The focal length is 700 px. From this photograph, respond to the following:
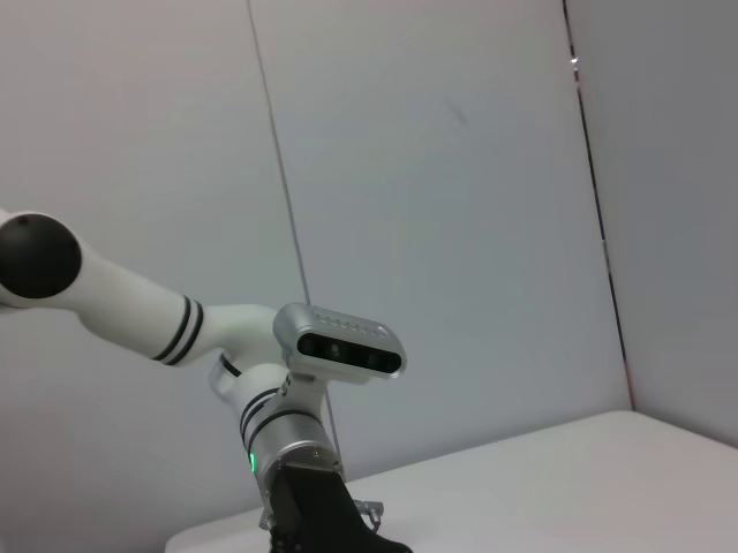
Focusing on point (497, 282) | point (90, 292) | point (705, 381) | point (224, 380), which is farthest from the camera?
point (497, 282)

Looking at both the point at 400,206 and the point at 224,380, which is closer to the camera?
the point at 224,380

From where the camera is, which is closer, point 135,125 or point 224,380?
point 224,380

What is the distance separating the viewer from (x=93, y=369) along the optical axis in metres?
0.833

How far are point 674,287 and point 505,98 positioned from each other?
1.047 feet

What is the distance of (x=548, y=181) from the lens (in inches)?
36.90

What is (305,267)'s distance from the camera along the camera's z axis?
883 millimetres

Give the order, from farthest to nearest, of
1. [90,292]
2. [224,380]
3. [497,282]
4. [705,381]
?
1. [497,282]
2. [705,381]
3. [224,380]
4. [90,292]

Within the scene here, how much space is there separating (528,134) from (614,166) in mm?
117

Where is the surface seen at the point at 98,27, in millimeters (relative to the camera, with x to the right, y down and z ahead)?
(-324, -293, 822)

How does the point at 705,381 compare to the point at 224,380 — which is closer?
the point at 224,380

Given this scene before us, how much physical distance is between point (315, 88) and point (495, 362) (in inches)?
16.80

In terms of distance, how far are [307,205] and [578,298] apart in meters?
0.387

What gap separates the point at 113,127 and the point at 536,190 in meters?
0.538

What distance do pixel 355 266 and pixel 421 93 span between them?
0.237 metres

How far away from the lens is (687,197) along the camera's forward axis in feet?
2.571

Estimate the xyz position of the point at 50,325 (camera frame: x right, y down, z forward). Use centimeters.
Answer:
(-38.1, 5.5, 82.1)

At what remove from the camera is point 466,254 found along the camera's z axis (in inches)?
36.35

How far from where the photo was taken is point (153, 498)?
849 mm

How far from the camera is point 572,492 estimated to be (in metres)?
0.720

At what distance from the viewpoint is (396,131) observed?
0.896m

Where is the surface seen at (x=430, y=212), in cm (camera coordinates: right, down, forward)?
(7.0, -8.6, 91.1)

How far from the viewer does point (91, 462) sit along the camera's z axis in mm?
835
